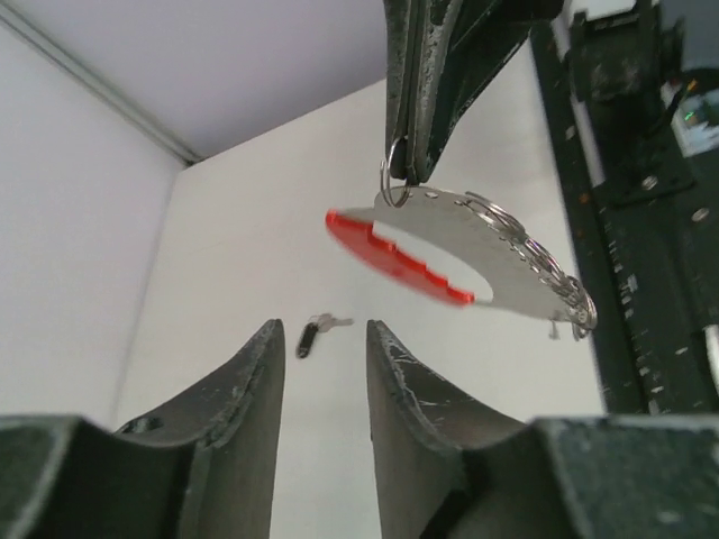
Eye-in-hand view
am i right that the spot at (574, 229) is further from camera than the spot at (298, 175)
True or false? False.
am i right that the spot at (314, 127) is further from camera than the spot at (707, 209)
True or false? True.
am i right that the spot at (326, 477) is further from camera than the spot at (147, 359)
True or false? False.
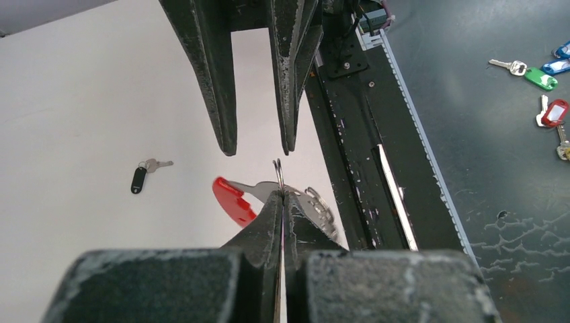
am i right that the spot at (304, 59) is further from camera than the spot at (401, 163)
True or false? False.
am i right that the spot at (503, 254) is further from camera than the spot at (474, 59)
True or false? False.
